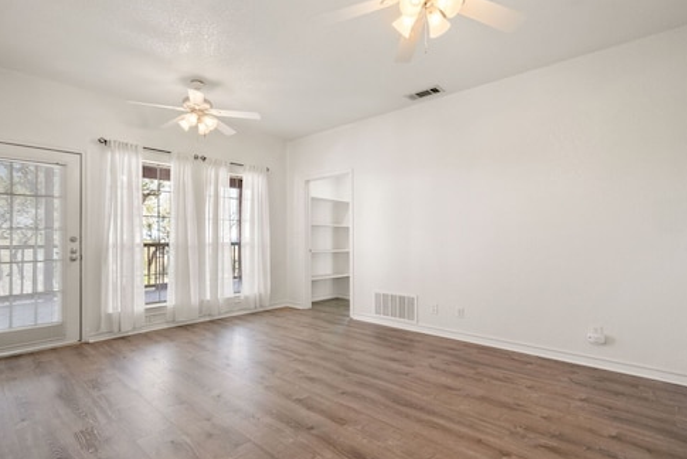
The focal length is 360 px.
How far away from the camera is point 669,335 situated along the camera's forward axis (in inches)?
122

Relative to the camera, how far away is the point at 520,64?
3.79 metres

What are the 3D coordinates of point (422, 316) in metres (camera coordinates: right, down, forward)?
(1.03, 1.15, 4.69)

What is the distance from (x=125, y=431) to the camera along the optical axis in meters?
2.21

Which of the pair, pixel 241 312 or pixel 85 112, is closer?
pixel 85 112

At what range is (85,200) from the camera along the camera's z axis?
423cm

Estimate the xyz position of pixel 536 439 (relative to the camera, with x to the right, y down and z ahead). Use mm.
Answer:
(1172, 1289, 2173)

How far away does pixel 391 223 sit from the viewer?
508 cm

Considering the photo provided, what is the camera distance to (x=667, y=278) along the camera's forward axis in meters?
3.14

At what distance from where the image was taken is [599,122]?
11.5 ft

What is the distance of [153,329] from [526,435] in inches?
174

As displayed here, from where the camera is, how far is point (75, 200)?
164 inches

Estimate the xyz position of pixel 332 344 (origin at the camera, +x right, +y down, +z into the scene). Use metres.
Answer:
(-0.14, 1.34, 4.10)

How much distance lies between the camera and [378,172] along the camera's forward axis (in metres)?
5.26

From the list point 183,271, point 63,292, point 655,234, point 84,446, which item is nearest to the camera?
point 84,446

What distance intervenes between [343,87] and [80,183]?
10.9 feet

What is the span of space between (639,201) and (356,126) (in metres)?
3.61

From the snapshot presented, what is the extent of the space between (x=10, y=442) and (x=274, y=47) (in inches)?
139

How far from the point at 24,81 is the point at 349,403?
4.69 m

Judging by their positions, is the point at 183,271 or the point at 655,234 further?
the point at 183,271

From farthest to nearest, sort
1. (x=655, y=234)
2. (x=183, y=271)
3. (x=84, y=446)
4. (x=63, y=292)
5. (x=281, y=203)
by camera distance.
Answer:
(x=281, y=203)
(x=183, y=271)
(x=63, y=292)
(x=655, y=234)
(x=84, y=446)

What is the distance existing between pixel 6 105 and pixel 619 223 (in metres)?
6.20

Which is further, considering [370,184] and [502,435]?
[370,184]
